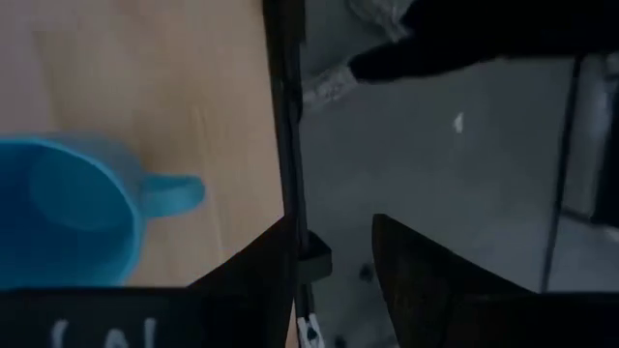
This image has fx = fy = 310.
remaining end effector advance to the blue mug at (82, 197)?
(A) 6 cm (B) 11 cm

B

In which direction and by how much should the end effector translate sideways to align with the blue mug at (82, 197)?
(A) 17 cm left (B) 17 cm right

A

Say how far the tool tip is from the handle at (172, 193).
(A) 5 cm (B) 10 cm (C) 21 cm

B

